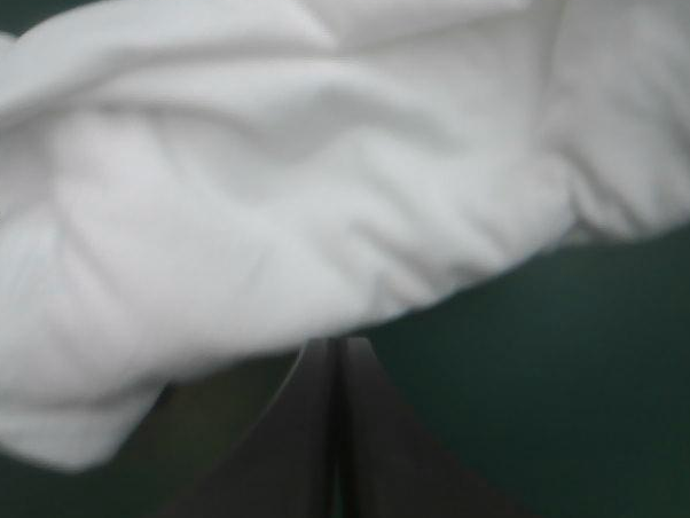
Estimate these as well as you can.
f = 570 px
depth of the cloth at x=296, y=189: 0.195 m
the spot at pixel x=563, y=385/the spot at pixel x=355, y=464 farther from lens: The spot at pixel x=563, y=385
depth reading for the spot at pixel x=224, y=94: 0.185 m
